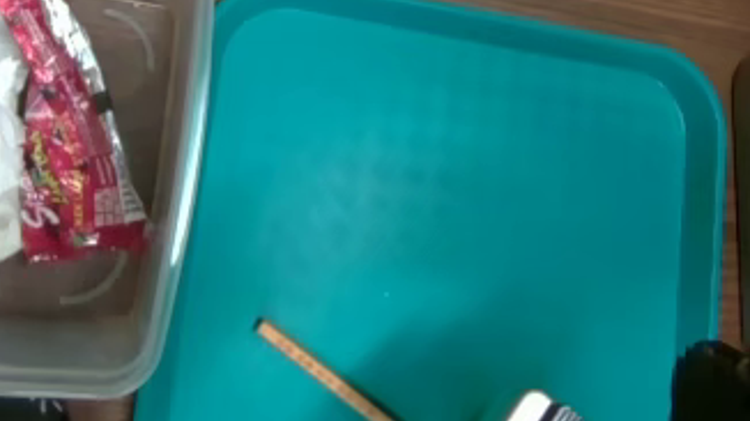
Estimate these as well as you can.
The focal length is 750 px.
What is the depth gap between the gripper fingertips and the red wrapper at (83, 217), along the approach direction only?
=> 220 mm.
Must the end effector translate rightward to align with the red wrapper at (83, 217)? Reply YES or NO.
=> NO.
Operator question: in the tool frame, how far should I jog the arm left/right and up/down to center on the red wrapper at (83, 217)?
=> Left 110 mm, down 128 mm.
